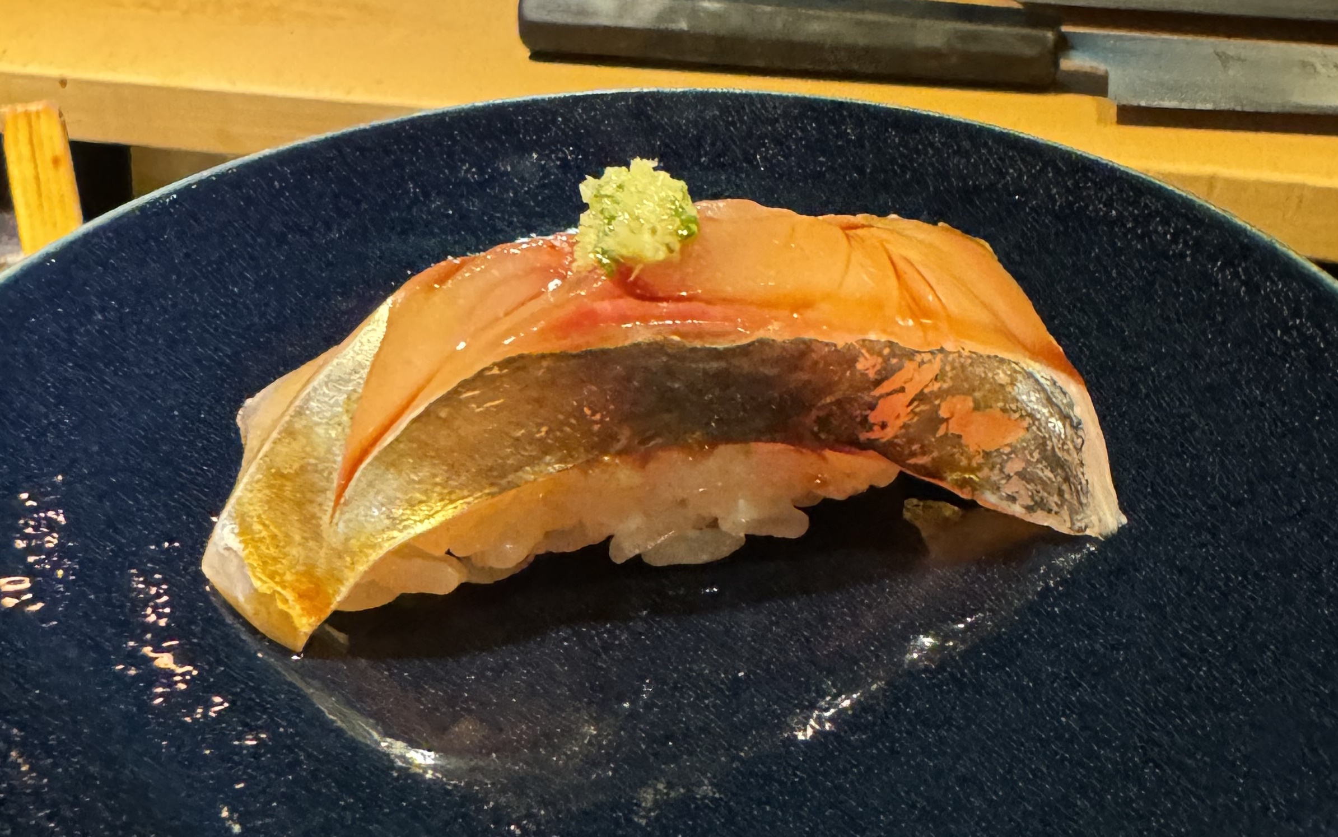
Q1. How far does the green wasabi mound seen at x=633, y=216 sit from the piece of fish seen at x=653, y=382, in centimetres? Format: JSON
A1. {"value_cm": 1.5}

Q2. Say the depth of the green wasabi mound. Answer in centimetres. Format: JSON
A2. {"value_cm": 11.9}

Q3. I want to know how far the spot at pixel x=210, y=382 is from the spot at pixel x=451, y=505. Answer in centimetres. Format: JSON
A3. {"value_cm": 2.9}

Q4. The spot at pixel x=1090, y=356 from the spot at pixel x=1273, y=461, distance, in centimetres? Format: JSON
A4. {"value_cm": 1.9}

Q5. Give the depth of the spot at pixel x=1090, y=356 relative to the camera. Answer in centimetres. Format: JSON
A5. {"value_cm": 14.0}

